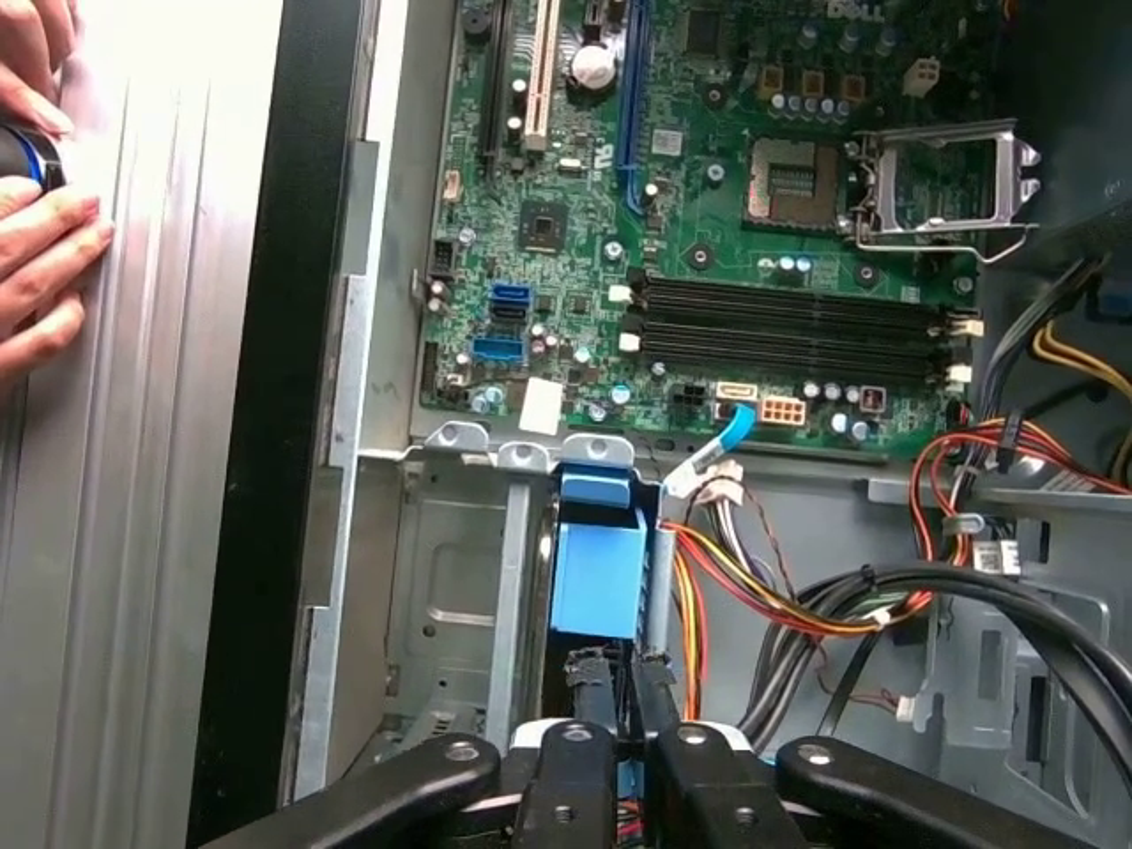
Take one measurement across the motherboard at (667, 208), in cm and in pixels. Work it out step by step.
True span: about 23.9 cm
Opposite edges: (439, 191), (984, 232)
Span in pixels = sqrt((984 - 439)^2 + (232 - 191)^2) = 547 px
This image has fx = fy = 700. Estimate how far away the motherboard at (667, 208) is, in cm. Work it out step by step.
Depth = focal length * true span / span in pixels = 700 * 23.9 / 547 = 30.6 cm
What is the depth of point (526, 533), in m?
0.176
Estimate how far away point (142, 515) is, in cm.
33.1
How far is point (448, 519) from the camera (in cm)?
32.7
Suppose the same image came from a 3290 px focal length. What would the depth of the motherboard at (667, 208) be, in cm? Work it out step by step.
Depth = focal length * true span / span in pixels = 3290 * 23.9 / 547 = 143.7 cm
